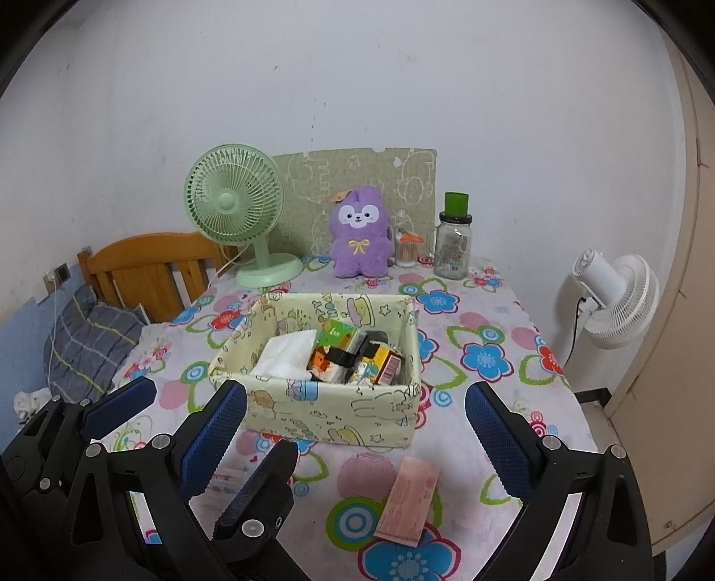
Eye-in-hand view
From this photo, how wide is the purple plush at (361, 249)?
approximately 12.3 centimetres
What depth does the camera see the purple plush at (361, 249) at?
approximately 58.0 centimetres
